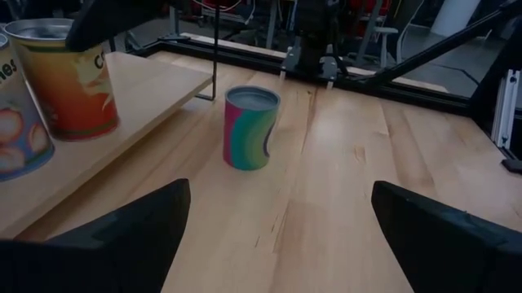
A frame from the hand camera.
> What lateral offset separates the can at (66, 73) from the gripper's fingertips?
1. 0.175m right
2. 0.175m left
2.
